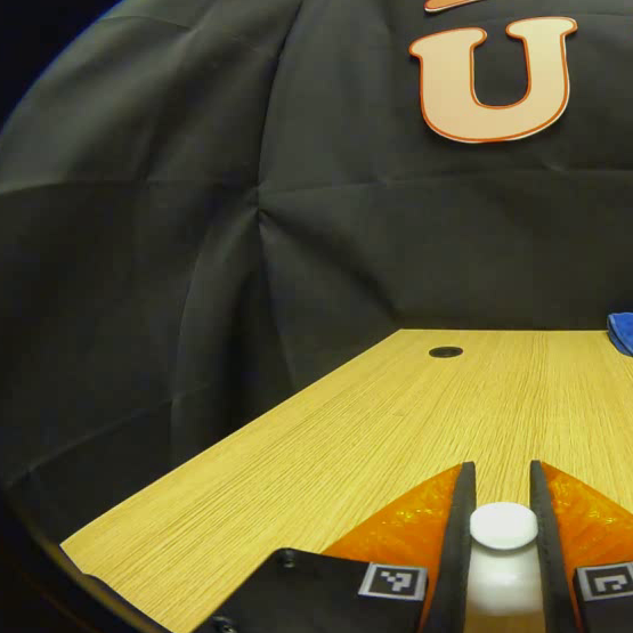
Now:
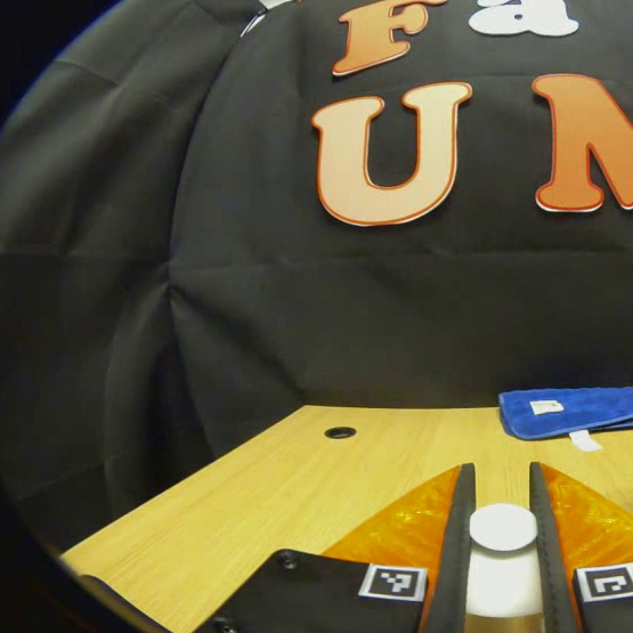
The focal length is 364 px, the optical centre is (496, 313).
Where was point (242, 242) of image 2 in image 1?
[339, 163]
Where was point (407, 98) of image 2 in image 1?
[511, 29]
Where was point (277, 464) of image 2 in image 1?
[384, 382]
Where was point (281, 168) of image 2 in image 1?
[379, 91]
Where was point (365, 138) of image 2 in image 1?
[470, 64]
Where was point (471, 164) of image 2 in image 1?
[583, 88]
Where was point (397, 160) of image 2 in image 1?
[505, 83]
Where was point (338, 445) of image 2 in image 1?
[445, 364]
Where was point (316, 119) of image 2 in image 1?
[414, 48]
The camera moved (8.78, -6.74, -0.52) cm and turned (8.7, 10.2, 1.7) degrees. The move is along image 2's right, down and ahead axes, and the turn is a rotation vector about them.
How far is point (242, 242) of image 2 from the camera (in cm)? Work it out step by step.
Same point in image 1: (339, 163)
Lens distortion: too large to triangulate
Depth by eye: about 58.4 cm
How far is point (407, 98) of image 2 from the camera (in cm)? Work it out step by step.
Same point in image 1: (511, 29)
Lens distortion: too large to triangulate
Depth by eye: about 58.4 cm
